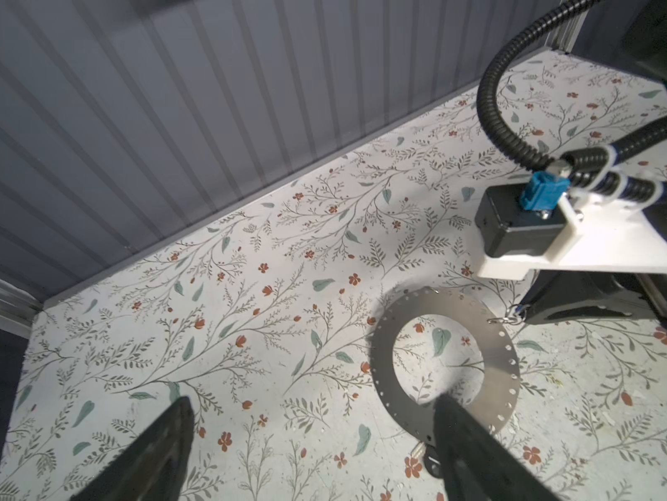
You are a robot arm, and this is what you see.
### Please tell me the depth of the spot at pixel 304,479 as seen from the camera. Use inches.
10.9 inches.

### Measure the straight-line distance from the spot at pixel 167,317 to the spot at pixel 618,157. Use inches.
19.0 inches.

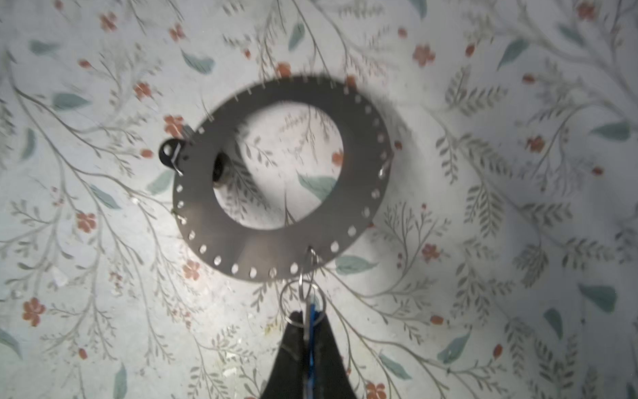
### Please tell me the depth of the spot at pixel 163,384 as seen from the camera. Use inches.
6.7 inches.

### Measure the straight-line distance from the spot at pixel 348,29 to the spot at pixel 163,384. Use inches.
11.4 inches.

